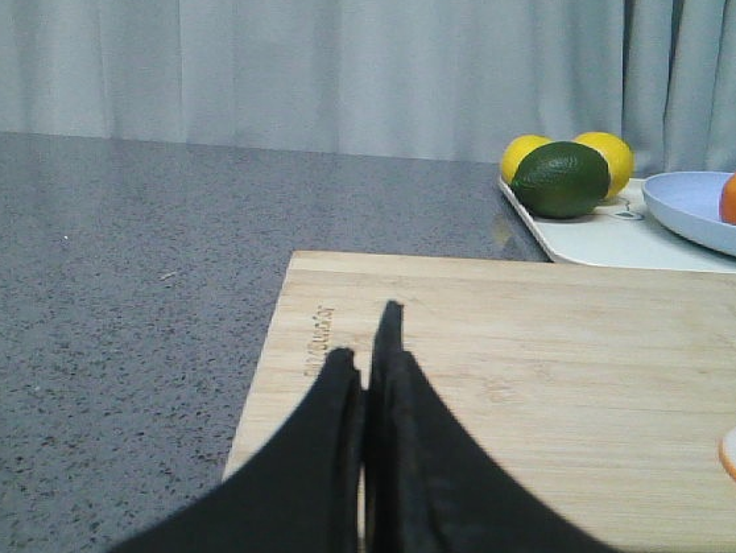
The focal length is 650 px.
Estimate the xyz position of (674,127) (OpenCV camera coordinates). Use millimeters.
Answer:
(367, -178, 767)

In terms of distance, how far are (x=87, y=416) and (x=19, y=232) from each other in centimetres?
25.5

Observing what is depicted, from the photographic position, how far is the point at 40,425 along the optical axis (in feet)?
0.88

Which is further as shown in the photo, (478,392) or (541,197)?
(541,197)

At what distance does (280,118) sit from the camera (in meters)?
0.76

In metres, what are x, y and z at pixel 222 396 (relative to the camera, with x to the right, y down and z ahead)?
(-0.065, 0.053, 0.293)

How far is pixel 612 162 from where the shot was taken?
592mm

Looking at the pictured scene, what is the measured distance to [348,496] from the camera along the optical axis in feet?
0.27

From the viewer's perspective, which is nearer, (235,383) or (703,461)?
(703,461)

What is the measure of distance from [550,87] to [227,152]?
386mm

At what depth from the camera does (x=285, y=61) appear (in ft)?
2.41

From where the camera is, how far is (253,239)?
488 mm

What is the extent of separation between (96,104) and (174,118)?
90 millimetres

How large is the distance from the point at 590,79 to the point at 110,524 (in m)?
0.69

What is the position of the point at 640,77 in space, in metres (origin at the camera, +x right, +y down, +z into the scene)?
(0.314, -0.230, 0.737)

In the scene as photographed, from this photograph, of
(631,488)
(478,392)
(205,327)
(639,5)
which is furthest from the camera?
(639,5)

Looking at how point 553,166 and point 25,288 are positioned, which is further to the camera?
point 553,166

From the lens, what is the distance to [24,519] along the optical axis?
22.2cm

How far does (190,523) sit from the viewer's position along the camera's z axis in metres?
0.06

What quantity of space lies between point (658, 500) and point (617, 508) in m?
0.02

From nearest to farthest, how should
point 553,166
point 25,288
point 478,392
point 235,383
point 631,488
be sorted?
point 631,488
point 478,392
point 235,383
point 25,288
point 553,166

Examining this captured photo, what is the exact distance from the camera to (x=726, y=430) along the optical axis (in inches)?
10.30

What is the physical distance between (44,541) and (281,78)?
61.6 centimetres
